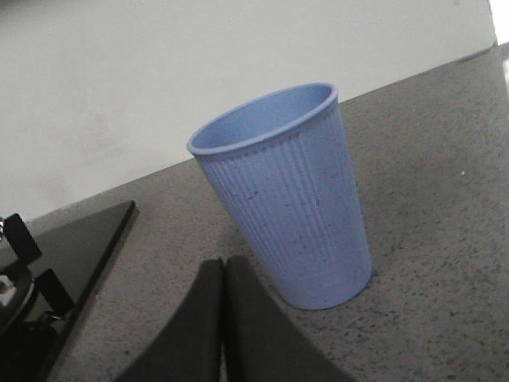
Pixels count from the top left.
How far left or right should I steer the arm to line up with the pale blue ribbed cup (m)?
0.027 m right

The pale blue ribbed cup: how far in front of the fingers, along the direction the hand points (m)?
0.089 m

